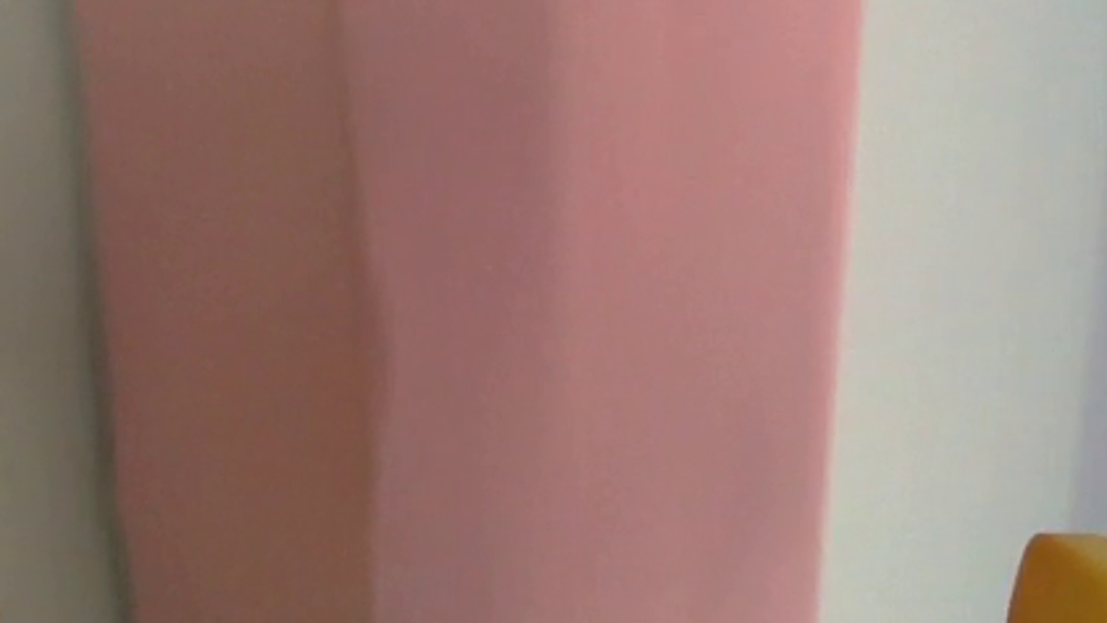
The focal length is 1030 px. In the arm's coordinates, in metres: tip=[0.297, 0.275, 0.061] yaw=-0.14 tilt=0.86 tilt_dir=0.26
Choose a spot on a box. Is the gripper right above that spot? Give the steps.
Box: at (471, 266)
Spot straight below the gripper: (447, 543)
Gap right in the picture ≈ 0.003 m
Gap up in the picture ≈ 0.028 m
Picture right, in the arm's axes = (cos(yaw), sin(yaw)) = (cos(-0.14), sin(-0.14)) = (0.990, -0.140)
Picture up, in the arm's axes = (-sin(yaw), cos(yaw)) = (0.140, 0.990)
Move = gap right × picture right + gap up × picture up = 0.003 × (0.990, -0.140) + 0.028 × (0.140, 0.990) = (0.007, 0.027) m
New position = tip + move = (0.297, 0.275) + (0.007, 0.027) = (0.304, 0.302) m
Distance to move = √(0.007² + 0.027²) = 0.028 m
Lined up (within 0.02 m)? 0.028 ≥ 0.02, so no
